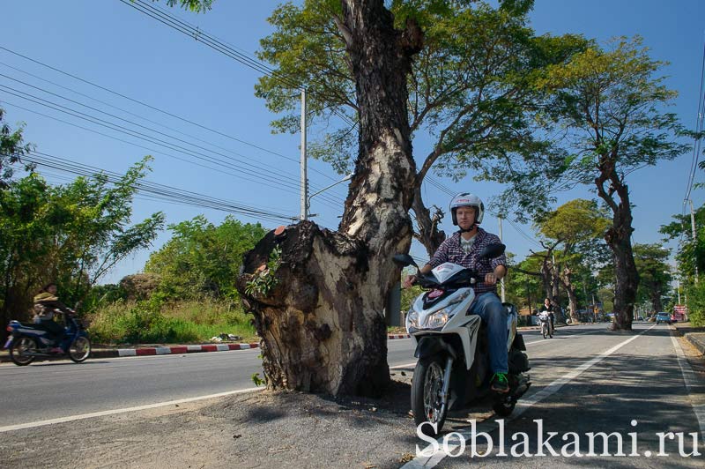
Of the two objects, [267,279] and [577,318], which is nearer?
[267,279]

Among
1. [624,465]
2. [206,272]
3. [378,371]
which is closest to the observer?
[624,465]

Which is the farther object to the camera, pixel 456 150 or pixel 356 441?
pixel 456 150

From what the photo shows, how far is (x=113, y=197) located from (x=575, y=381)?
13971 mm

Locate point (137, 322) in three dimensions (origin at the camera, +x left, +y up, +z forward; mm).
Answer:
(6612, -2691, 15891)

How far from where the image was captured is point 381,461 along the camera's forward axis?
9.71ft

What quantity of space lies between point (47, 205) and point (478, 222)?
521 inches

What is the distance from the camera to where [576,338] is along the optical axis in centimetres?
1850

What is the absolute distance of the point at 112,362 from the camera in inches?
439

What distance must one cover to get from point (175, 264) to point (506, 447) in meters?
31.5

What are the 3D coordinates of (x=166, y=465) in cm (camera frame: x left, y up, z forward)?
(104, -129, 289)

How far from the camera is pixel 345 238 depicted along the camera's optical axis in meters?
4.52

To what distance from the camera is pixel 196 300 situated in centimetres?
2536

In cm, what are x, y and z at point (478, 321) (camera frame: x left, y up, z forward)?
(-93, -64, 380)

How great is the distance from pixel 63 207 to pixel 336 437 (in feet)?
43.8

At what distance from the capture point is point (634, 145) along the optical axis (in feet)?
69.3

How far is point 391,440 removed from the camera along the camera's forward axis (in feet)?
11.0

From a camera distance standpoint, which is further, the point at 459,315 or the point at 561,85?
the point at 561,85

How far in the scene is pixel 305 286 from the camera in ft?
13.4

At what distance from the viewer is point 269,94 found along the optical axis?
17.2m

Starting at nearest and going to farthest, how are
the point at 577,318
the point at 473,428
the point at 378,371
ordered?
the point at 473,428
the point at 378,371
the point at 577,318

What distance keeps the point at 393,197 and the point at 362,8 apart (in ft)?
7.38

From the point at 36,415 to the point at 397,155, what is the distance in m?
4.29
